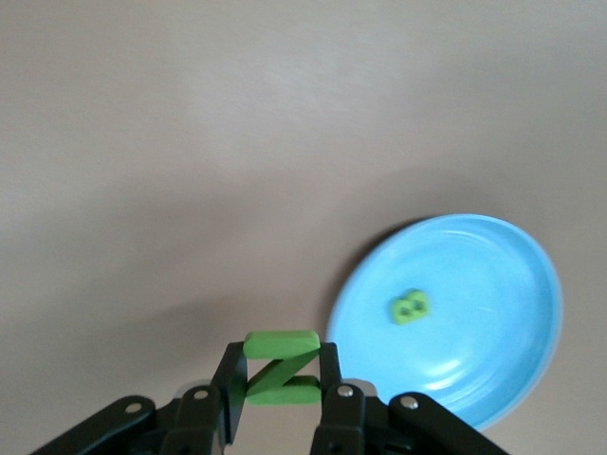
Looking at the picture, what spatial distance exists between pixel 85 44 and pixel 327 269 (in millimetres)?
220

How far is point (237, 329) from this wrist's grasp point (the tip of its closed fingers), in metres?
0.127

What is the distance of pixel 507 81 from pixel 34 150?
0.338 metres

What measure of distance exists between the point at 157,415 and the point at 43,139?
20.5 cm

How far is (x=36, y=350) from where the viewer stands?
258 millimetres

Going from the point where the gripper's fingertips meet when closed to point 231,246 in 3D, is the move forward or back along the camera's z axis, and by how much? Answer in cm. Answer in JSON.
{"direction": "forward", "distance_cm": 10.4}

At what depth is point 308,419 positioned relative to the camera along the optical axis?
1.017 feet

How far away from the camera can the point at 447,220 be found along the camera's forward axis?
271 mm

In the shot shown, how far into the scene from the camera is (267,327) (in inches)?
11.26

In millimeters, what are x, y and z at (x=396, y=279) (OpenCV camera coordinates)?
(72, 40, 290)

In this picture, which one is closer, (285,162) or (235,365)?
(235,365)

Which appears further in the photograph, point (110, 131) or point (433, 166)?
point (433, 166)

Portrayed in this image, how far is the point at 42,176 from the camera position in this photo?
0.236 metres

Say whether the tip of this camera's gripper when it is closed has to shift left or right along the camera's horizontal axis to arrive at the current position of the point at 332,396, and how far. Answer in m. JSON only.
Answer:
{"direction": "right", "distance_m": 0.019}

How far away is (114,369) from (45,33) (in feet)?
0.751

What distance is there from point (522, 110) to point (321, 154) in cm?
16.5

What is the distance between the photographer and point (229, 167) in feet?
0.839

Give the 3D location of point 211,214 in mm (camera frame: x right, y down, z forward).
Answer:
(-67, -10, 260)

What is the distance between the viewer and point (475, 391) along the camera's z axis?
0.321 m

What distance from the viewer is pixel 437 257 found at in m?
0.293

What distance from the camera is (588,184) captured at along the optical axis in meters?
0.311

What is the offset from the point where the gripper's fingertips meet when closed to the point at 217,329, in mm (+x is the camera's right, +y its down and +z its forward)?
(-56, 17, 115)

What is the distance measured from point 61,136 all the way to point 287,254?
6.66 inches

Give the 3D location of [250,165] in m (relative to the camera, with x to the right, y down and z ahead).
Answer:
(-0.039, -0.045, 0.258)

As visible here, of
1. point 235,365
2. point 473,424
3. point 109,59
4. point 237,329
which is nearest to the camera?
point 235,365

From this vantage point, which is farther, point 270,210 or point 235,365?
point 270,210

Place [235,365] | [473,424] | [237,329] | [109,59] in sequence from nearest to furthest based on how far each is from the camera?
[235,365] < [109,59] < [237,329] < [473,424]
